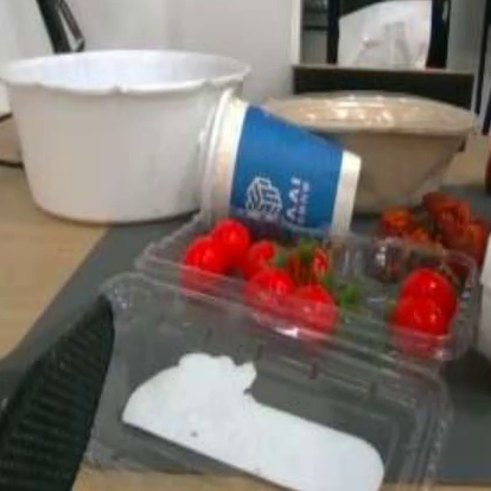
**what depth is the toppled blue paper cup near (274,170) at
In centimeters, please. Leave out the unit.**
43.3

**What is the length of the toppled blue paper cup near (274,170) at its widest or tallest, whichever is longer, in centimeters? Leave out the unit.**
11.5

